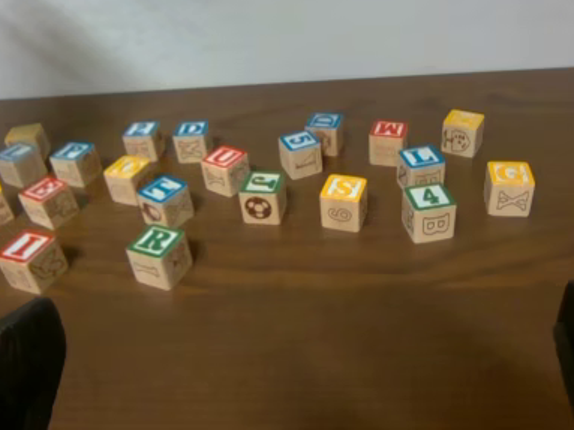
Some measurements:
left or right the block at (159, 252): Left
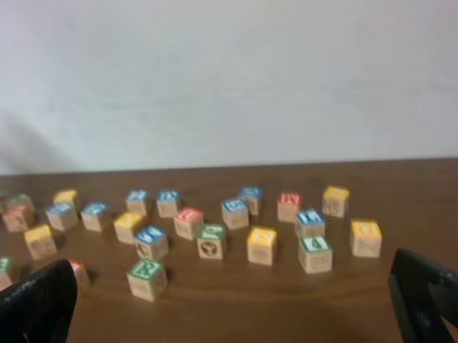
left or right the cube at (365, 234): Right
